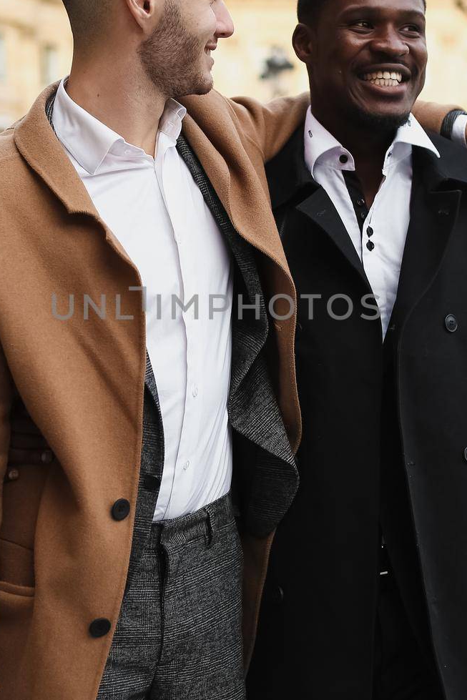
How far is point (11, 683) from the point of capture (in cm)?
191

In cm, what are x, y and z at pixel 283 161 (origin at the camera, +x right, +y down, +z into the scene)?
(10, -37, 230)

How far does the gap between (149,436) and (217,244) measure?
382mm

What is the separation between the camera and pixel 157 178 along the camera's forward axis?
2.02 m

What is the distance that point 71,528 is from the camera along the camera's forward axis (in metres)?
1.84

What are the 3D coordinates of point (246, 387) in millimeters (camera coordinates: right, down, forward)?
(23, 68, 2109)

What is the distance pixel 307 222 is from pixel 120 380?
0.54 meters

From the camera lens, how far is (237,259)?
6.73ft

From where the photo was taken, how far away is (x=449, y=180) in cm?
222

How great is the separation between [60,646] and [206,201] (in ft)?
2.62

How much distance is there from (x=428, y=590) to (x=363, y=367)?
409 millimetres

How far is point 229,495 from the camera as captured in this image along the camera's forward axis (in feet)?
7.03

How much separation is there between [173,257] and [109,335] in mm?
214

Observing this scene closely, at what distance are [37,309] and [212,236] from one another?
15.4 inches

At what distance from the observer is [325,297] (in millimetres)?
2142

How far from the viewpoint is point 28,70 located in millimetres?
38641

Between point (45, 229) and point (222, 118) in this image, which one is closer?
point (45, 229)

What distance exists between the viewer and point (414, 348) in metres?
2.10

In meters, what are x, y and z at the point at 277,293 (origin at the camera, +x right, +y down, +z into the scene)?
(0.08, -0.10, 2.06)

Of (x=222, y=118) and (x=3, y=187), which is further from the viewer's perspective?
(x=222, y=118)
